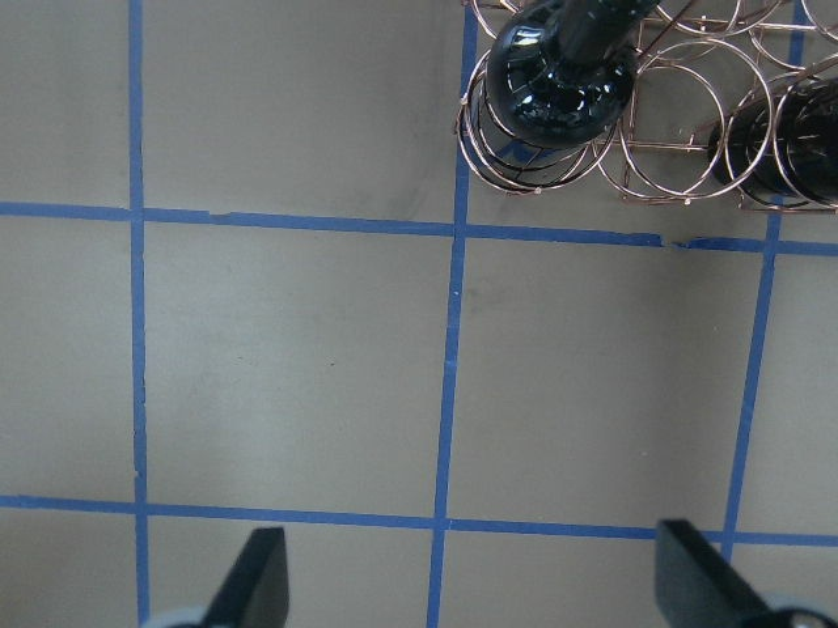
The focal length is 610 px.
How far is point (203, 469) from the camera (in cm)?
48.9
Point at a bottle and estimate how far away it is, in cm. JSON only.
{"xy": [563, 59], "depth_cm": 25.1}
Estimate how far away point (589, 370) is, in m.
0.474
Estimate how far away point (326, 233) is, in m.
0.458
